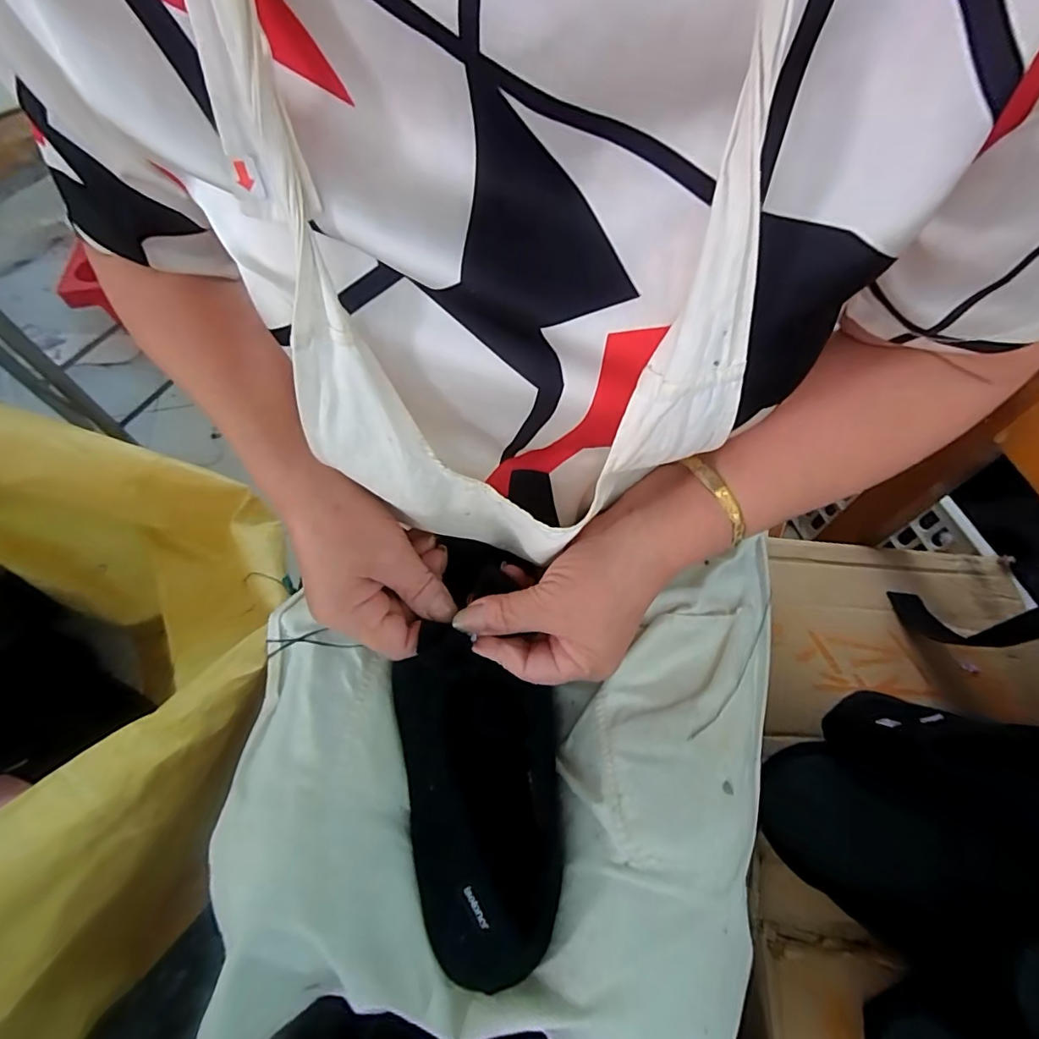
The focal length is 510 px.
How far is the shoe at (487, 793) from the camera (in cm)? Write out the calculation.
Opposite edges: (452, 539), (508, 989)
Real size across the view ≈ 28.0 cm
Size in pixels = √((508 - 452)² + (989 - 539)²) = 453 px
Distance from the camera = focal length · real size / size in pixels = 510 · 28.0 / 453 = 31.5 cm
